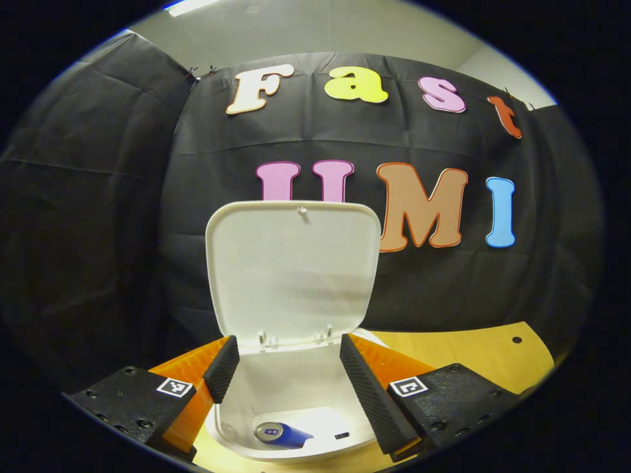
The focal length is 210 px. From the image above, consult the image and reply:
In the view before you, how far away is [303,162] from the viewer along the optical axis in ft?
1.938

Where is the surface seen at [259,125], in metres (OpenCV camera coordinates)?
(-0.179, -0.436, 0.600)

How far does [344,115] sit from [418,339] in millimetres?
862

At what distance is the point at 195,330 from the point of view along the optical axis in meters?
0.756

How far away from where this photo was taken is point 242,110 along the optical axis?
1.986 ft

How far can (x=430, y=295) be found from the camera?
62.6 cm

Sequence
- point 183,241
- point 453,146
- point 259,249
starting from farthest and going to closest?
point 183,241
point 453,146
point 259,249

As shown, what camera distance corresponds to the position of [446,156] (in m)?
0.523

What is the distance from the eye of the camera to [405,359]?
9.4cm

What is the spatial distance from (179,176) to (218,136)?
0.775ft

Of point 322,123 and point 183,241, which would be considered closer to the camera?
point 322,123

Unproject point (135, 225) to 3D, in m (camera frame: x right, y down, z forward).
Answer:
(-0.578, -0.043, 0.487)

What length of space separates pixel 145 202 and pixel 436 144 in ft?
3.265

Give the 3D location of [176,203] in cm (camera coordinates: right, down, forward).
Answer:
(-52.9, -14.9, 66.0)

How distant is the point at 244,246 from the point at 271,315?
9.8cm

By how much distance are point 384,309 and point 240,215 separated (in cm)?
64.2

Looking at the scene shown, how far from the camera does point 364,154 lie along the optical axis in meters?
0.565

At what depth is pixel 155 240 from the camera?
0.611 metres

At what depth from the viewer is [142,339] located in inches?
17.94

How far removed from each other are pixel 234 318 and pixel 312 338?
103 millimetres

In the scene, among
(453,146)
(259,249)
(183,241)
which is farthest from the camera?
(183,241)

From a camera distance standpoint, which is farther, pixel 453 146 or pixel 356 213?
pixel 453 146

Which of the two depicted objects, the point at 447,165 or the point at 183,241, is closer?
the point at 447,165
